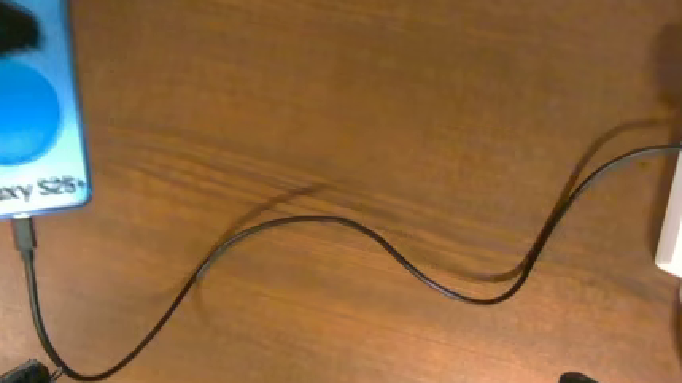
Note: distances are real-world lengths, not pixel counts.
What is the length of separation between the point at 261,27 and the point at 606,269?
1.116ft

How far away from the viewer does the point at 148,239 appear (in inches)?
16.71

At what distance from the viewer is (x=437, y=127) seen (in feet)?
1.398

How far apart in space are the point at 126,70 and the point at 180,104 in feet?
0.193

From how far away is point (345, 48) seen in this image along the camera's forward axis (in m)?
0.436

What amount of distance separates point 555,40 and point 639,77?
2.80 inches

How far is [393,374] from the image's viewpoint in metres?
0.407

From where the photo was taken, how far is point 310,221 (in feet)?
1.384

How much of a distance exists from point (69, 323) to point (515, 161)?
39.4cm

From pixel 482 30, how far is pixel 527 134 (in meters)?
0.092

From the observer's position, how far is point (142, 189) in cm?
42.9

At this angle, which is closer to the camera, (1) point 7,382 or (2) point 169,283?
(1) point 7,382

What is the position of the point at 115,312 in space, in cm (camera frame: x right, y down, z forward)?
(-19.0, 10.2, 41.9)

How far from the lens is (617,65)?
42.7 cm

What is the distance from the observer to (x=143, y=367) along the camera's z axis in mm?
414

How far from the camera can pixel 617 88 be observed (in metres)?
0.425

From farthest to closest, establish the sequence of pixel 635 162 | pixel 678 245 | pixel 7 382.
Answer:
pixel 635 162
pixel 678 245
pixel 7 382

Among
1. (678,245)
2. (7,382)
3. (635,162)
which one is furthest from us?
(635,162)

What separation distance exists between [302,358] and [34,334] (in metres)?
0.232

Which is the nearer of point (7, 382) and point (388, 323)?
point (7, 382)

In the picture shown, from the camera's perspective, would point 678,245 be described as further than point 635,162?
No

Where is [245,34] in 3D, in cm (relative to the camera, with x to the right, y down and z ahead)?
(-8.2, -13.5, 44.0)

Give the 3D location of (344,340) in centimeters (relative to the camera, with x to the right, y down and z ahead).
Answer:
(0.2, 12.0, 41.1)
